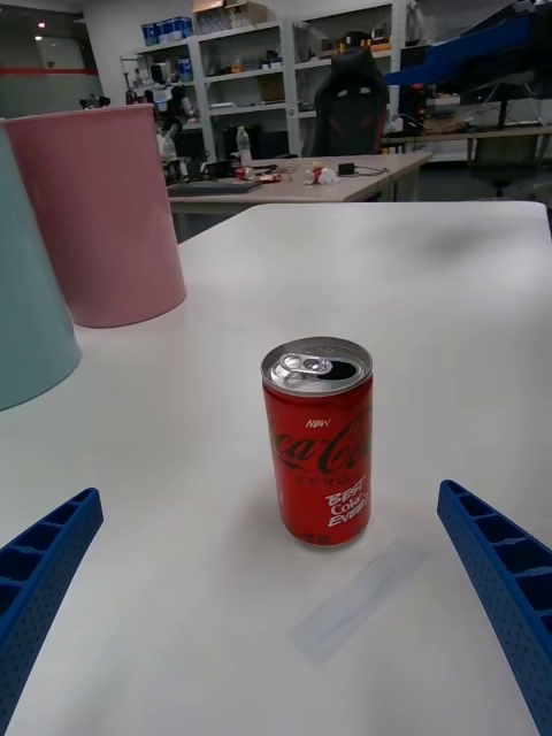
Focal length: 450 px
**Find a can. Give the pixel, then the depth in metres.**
(322, 443), 0.21 metres

